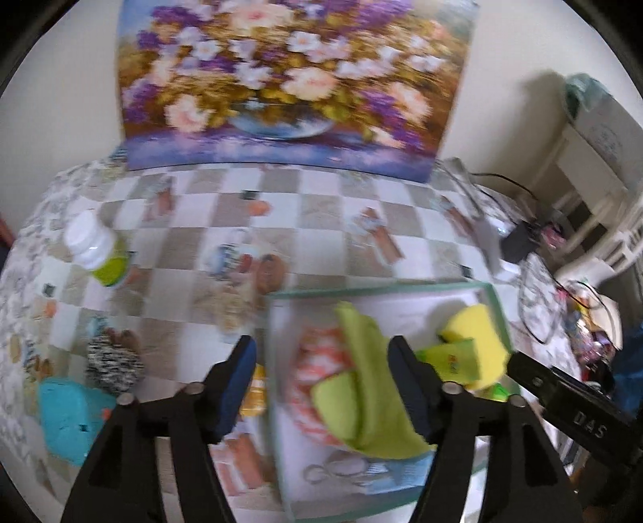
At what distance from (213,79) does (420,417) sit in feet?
1.461

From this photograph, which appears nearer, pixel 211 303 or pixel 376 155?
pixel 211 303

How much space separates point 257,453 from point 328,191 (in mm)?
352

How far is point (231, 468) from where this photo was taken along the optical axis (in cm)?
17.5

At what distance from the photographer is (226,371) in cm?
8.5

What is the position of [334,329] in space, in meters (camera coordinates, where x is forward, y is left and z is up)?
(0.202, -0.012, -0.044)

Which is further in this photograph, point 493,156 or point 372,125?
point 493,156

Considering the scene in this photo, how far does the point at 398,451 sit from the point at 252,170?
0.419 metres

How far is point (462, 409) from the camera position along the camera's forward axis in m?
0.062

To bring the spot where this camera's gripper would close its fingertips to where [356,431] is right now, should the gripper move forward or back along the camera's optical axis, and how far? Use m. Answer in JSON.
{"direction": "forward", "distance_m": 0.040}

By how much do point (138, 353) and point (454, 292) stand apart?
395 millimetres

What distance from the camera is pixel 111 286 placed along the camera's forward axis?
0.750 feet

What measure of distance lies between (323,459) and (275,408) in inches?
2.78

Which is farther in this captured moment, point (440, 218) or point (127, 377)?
point (440, 218)

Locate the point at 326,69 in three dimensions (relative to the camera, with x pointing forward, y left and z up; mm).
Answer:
(268, -8, 303)

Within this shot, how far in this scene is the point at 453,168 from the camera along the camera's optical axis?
45.2 cm

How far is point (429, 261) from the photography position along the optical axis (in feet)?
1.053

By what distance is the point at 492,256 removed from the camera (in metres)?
0.339

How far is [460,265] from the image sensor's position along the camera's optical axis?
0.329 meters

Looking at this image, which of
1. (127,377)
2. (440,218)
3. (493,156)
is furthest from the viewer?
(493,156)

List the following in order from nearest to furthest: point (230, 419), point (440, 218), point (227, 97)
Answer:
point (230, 419)
point (227, 97)
point (440, 218)

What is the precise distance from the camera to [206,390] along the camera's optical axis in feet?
0.244

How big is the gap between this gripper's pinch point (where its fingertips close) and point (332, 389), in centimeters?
6.9

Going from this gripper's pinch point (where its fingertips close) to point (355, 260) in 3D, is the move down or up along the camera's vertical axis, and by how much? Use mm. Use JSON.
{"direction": "up", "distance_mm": 55}

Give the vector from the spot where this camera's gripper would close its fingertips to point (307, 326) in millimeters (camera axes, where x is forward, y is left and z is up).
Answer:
(124, 13, -17)

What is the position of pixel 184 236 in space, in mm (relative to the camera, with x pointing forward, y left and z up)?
(293, 183, 53)

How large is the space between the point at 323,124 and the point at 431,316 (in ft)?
1.058
